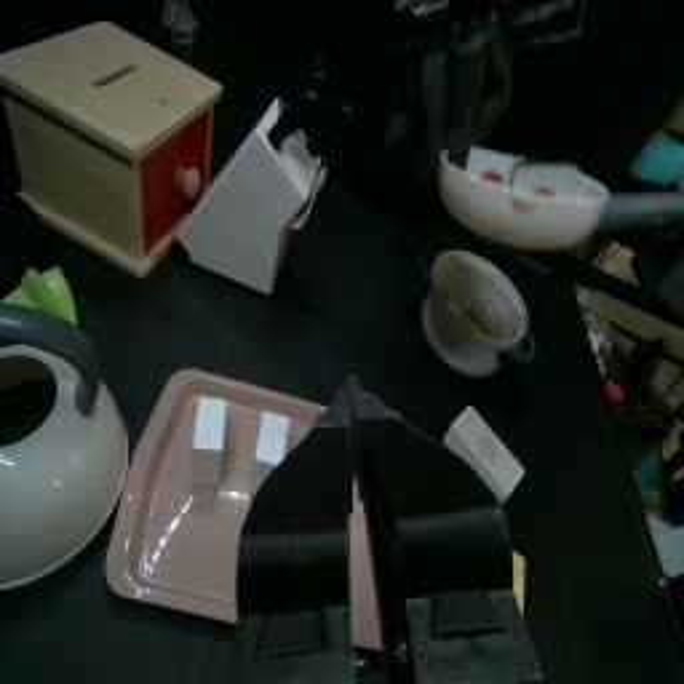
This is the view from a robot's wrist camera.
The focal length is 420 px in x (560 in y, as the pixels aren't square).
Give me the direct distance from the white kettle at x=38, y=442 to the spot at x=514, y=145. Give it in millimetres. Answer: Approximately 686 millimetres.
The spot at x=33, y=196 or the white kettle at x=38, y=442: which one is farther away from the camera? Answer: The spot at x=33, y=196.
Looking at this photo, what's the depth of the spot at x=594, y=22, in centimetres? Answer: Approximately 57 centimetres.
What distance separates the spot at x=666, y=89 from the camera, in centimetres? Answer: Approximately 58 centimetres.
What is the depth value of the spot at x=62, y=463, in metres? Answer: Approximately 0.23 metres.
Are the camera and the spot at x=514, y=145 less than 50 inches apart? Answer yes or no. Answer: Yes.
